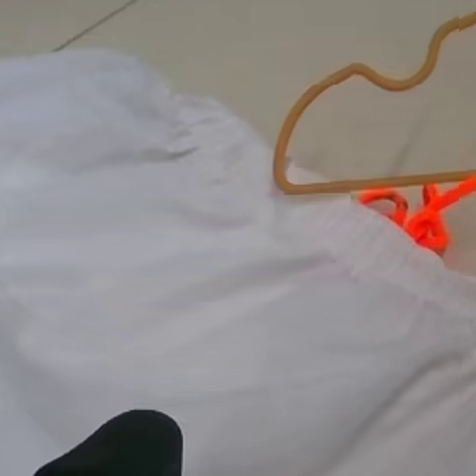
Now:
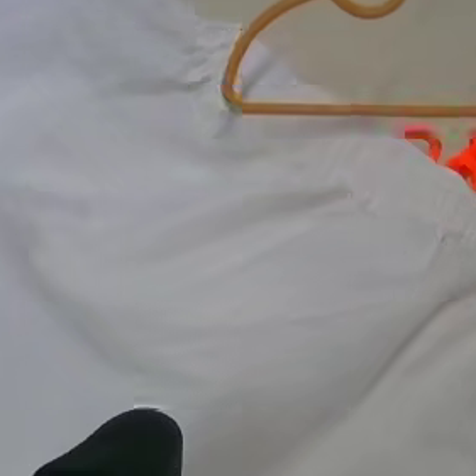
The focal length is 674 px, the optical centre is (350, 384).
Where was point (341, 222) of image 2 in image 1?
[322, 293]
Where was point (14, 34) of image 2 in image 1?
[5, 111]
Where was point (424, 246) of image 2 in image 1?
[404, 314]
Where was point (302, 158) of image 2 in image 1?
[284, 228]
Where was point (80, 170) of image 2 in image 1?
[68, 245]
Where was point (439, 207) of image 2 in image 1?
[418, 275]
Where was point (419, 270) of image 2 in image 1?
[399, 339]
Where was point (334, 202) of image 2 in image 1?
[316, 272]
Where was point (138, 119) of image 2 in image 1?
[124, 193]
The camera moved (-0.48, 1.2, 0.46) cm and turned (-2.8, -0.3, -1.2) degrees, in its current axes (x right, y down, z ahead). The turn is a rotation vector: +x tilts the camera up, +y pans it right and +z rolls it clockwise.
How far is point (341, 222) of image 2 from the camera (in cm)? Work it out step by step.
Match in image 1: (322, 293)
Lens distortion: small
Without the rotation = (322, 293) rotated by (2.8, 0.3, 1.2) degrees = (328, 259)
Parallax in y = 259 - 222 = 37 px
Pixels from centre = 259 - 384 = -125 px
Depth = (focal length * move down - pixels from centre * move ahead) / parallax = (674 * 1.2 - (-125) * 0.46) / 37 = (808.8 - (-57.5)) / 37 = 866.3 / 37 = 23.4 cm
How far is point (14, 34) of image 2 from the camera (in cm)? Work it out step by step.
Match in image 1: (5, 111)
Lens distortion: too large to triangulate
Estimated depth: about 28.7 cm
